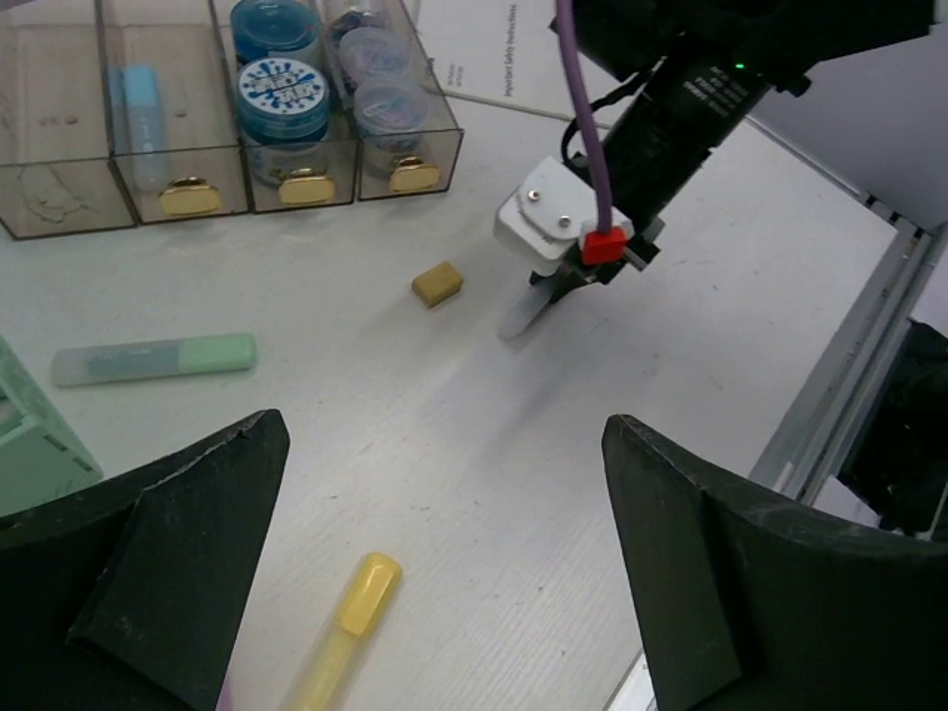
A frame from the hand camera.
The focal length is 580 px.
1. Placing a thin print of this photo face up on a lightbox and looking down, which side would the green highlighter located at <148, 359> appear on: left or right?
left
2. If your eyes travel down the frame, which of the yellow highlighter located at <344, 605> or the green highlighter located at <148, 359> is the final one they meet?
the yellow highlighter
3. Which gripper side, left or right, should face the yellow highlighter located at <344, 605> for a sideways push, as the camera sees it?
left
4. If the yellow highlighter located at <344, 605> rolls and bumps the green highlighter located at <148, 359>, does the green highlighter located at <148, 359> get pushed right or left as the camera sees it?
left
